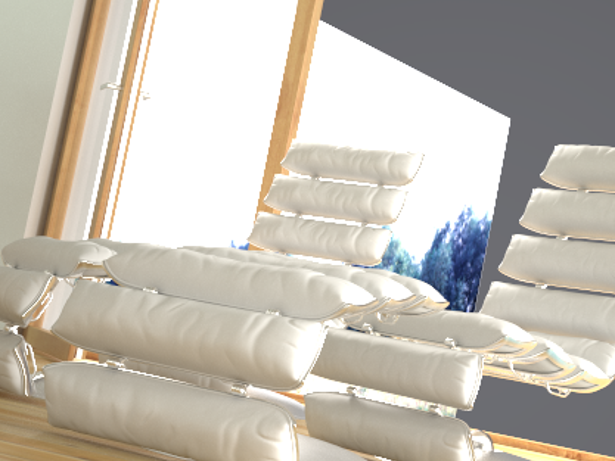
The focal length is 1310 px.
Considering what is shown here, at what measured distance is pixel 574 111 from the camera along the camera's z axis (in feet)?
15.7

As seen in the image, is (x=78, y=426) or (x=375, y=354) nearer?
(x=78, y=426)

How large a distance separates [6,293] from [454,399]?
108 centimetres

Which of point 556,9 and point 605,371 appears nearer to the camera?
point 605,371

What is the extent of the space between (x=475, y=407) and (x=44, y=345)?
5.38 feet

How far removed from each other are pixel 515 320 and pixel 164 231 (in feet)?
67.1

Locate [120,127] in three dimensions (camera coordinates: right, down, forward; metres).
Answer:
(-0.66, -0.36, 4.73)

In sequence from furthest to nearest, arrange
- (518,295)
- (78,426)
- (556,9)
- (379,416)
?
(556,9), (518,295), (379,416), (78,426)

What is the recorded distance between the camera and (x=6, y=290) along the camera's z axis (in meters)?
3.14

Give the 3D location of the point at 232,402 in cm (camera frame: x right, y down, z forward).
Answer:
(-13, 31, 235)

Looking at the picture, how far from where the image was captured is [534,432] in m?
4.67

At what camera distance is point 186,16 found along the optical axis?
23.7 m

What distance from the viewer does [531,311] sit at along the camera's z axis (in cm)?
354

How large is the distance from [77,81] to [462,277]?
73.3 inches

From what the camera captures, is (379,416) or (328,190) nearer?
(379,416)

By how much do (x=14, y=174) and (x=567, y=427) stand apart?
8.17 ft

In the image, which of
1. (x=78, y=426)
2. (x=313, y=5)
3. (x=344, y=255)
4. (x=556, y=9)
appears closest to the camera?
(x=78, y=426)

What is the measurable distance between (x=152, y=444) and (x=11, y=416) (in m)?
0.46

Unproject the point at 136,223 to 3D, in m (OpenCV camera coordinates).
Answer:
(-2.95, -0.12, 23.27)

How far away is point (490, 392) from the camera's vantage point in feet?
15.6

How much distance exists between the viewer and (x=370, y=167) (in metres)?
4.61

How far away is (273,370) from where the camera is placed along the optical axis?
2293 millimetres

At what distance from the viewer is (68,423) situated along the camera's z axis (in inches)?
98.8
